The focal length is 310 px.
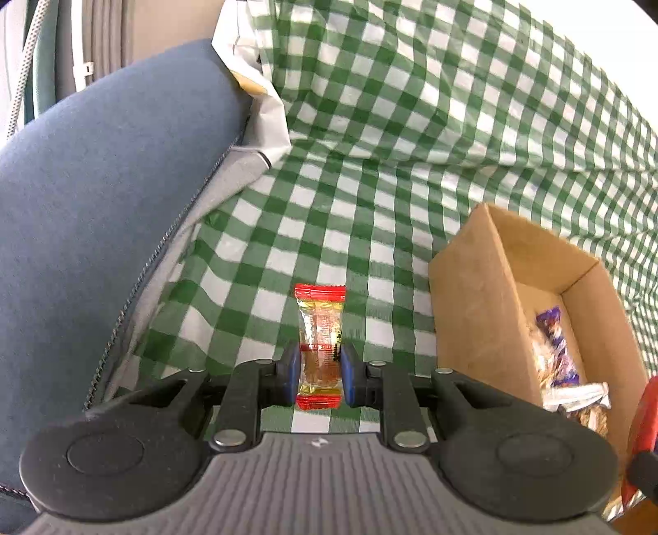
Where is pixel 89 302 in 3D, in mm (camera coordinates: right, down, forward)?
(-170, 20, 176)

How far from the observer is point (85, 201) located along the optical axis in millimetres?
164

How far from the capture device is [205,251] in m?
0.313

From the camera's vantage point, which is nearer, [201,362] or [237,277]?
[201,362]

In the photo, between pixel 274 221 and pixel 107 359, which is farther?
pixel 274 221

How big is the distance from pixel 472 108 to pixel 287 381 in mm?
547

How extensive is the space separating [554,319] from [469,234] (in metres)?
0.189

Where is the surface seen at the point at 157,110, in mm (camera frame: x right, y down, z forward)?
(-160, -161, 235)

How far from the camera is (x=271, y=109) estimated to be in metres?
0.366

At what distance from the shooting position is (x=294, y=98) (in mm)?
451

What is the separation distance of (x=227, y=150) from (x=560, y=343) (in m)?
0.519

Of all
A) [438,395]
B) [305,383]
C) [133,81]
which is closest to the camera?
[438,395]

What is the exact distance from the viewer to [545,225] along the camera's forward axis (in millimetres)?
522

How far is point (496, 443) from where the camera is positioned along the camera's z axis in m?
0.052

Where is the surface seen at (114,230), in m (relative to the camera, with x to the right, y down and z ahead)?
(-0.160, -0.034, 0.194)

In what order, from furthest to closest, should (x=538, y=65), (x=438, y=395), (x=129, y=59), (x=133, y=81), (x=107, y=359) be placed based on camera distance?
1. (x=129, y=59)
2. (x=538, y=65)
3. (x=133, y=81)
4. (x=107, y=359)
5. (x=438, y=395)

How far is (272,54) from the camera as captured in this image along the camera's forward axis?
365 millimetres

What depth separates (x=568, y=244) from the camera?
329 millimetres

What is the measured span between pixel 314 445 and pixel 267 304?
0.258 metres

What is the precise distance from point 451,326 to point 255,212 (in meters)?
0.275

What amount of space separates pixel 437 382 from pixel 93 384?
0.244m

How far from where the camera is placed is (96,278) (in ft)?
0.593
